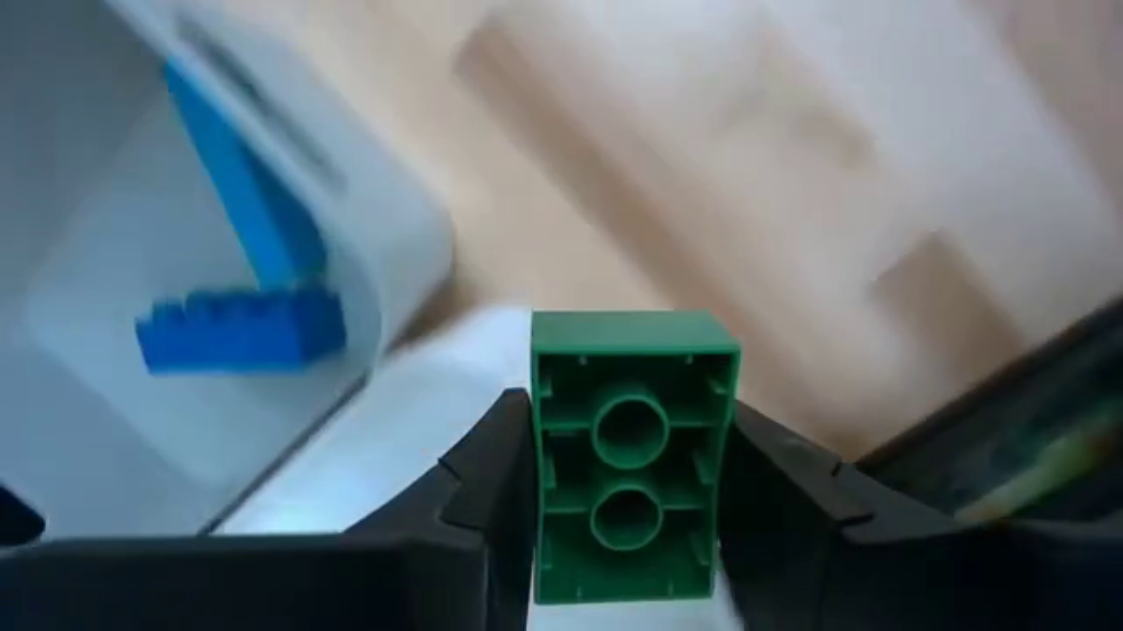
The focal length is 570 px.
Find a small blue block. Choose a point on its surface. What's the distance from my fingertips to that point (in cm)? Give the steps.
Where the fingertips would meet: pixel (629, 415), depth: about 10.9 cm
Small blue block: pixel (232, 332), depth: about 19.9 cm
Forward = object depth - fingertip depth = 19.9 - 10.9 = 9.0 cm
Right of the fingertips: about -13.1 cm
Down from the fingertips: about -1.4 cm
Total distance = sqrt(forward^2 + right^2 + down^2) = sqrt(9.0^2 + (-13.1)^2 + (-1.4)^2) = 16.0 cm
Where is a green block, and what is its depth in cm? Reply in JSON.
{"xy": [634, 382], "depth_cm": 8.9}
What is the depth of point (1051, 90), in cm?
17.5
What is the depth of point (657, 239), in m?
0.207
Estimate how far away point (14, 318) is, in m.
0.239
